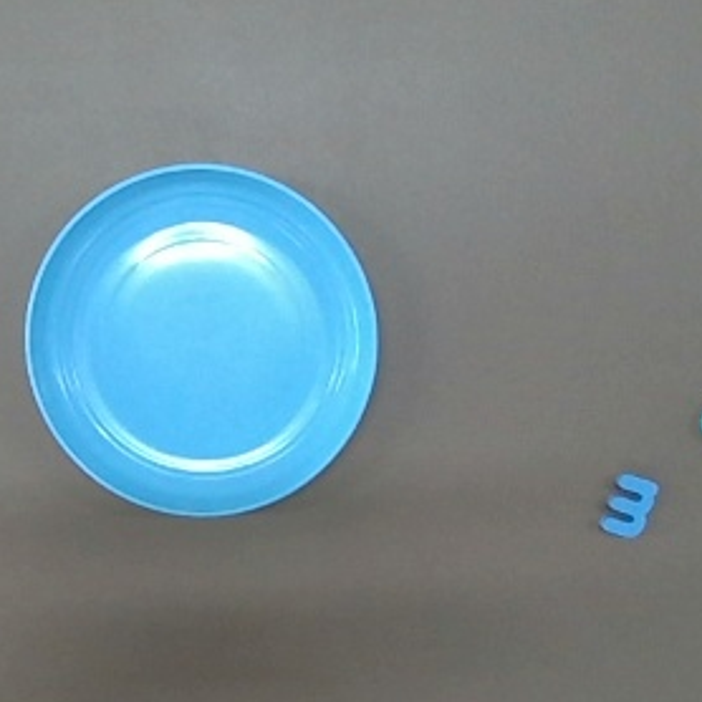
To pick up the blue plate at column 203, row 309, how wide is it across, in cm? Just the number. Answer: 19.5
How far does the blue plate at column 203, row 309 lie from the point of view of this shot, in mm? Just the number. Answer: 564
